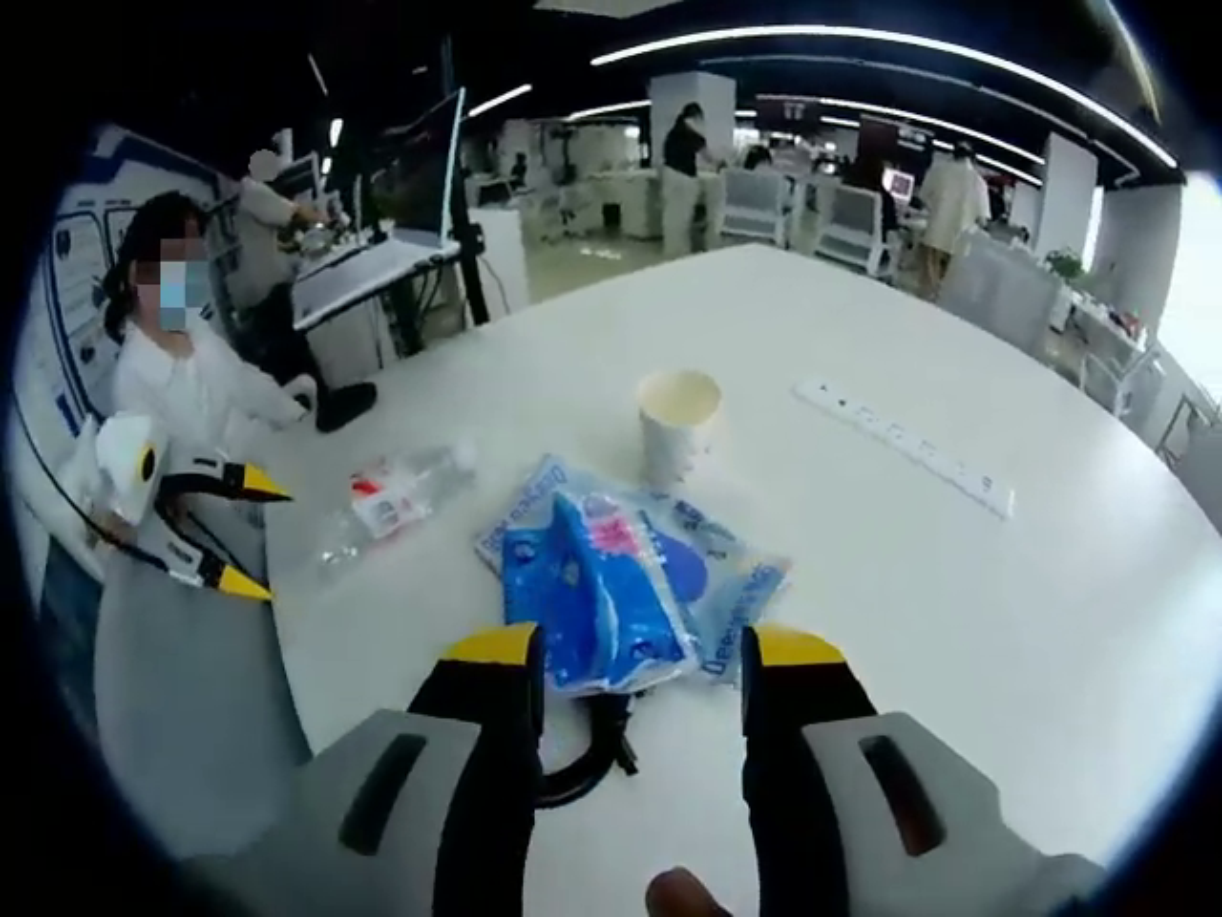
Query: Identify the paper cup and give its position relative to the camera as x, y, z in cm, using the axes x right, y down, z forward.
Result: (3.3, -3.4, 30.5)
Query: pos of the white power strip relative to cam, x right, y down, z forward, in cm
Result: (21.4, -6.4, 43.5)
